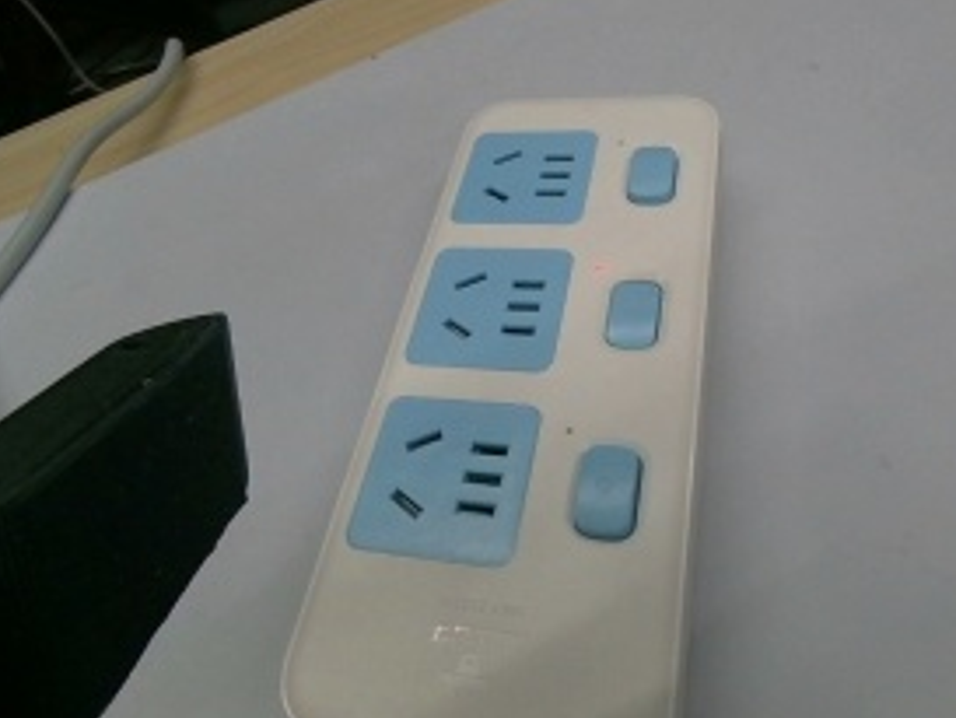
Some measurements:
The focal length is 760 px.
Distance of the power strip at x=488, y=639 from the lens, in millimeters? 132 millimeters
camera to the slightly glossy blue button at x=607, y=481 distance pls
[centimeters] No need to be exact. 14 centimeters
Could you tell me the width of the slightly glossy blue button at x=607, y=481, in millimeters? 12 millimeters
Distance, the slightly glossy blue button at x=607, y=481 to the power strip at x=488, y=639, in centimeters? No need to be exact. 4 centimeters
